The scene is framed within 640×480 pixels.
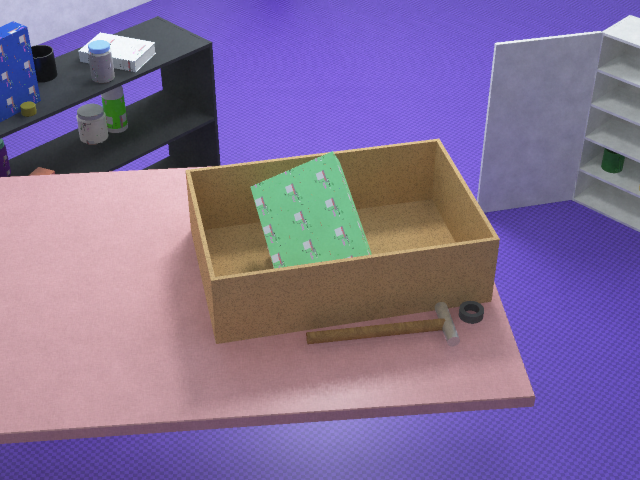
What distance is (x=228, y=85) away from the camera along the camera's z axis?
4.57m

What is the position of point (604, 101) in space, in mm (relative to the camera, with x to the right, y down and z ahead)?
(992, -483, 3649)

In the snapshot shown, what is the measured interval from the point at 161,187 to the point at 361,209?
504mm

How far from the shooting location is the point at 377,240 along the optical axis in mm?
2427

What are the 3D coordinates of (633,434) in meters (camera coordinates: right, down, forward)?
(0.893, 0.554, 2.979)

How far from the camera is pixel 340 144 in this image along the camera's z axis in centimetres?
419.5

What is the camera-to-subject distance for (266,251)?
2.39 meters

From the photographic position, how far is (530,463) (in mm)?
2894

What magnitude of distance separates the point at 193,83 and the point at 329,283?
1.40 m

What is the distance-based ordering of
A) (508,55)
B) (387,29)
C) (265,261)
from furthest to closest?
(387,29), (508,55), (265,261)

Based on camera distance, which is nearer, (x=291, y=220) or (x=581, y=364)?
(x=291, y=220)

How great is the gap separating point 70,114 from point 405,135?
1.40 m

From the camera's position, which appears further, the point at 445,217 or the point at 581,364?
the point at 581,364

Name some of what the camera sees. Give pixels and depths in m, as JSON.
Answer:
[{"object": "box", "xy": [310, 214], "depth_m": 2.236}]

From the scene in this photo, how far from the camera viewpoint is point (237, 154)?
4.13m

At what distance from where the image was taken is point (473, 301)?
2.23m

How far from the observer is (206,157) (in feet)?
11.37

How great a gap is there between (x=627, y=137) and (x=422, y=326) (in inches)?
73.36
